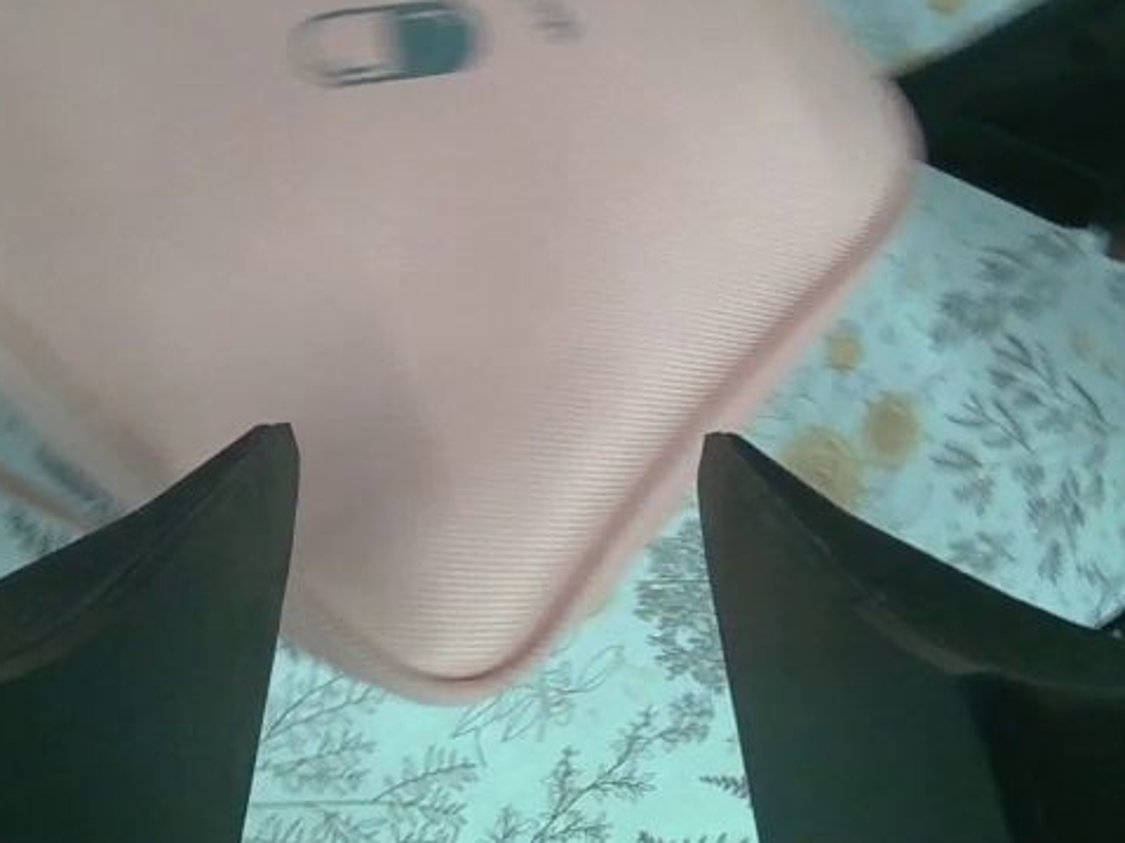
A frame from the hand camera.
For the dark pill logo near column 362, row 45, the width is 1.7 centimeters.
